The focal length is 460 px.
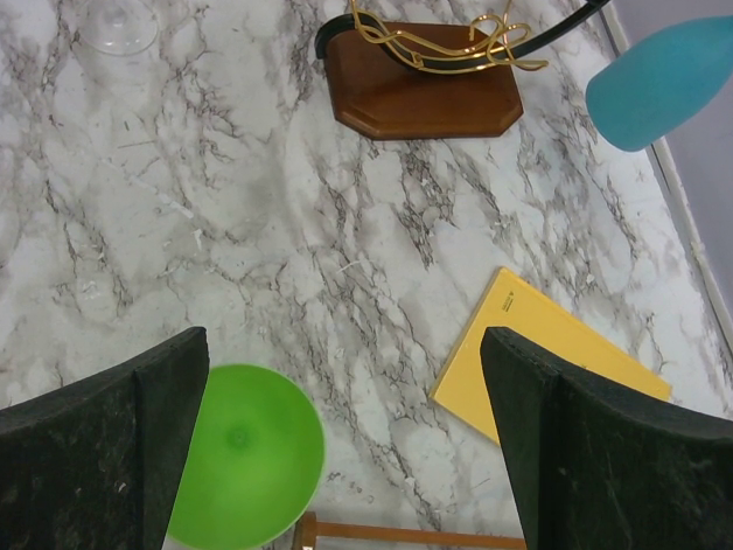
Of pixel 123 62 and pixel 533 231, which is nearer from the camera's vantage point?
pixel 123 62

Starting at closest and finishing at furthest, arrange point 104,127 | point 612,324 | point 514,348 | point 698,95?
point 514,348
point 698,95
point 104,127
point 612,324

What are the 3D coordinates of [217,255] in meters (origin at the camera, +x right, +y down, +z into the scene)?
(-0.127, -0.017, 0.393)

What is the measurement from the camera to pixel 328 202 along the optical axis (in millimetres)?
432

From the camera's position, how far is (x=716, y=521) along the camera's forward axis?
0.187 ft

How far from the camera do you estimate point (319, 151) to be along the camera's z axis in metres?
0.444

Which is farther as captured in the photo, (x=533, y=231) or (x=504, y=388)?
(x=533, y=231)

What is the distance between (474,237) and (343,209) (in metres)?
0.135

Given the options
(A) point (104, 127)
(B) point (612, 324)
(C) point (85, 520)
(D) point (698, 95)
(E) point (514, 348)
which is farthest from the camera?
(B) point (612, 324)

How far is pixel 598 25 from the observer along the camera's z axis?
60.2 centimetres

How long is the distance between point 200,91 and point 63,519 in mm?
425

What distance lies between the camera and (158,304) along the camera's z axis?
37.1 centimetres

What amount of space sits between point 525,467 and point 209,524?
166mm

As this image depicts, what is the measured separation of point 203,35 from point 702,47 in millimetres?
427

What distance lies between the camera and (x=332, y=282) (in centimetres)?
41.3

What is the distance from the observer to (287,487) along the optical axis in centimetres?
25.7

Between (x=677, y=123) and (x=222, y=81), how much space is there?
40.6 cm

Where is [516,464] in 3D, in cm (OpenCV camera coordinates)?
(3.9, 4.9, 11.8)

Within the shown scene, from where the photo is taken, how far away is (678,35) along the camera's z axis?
1.163ft

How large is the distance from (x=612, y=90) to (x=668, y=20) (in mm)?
266

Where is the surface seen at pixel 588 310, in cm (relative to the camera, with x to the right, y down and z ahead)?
(23.1, 3.6, 47.4)

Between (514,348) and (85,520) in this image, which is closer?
(85,520)

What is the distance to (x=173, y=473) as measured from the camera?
0.391 ft
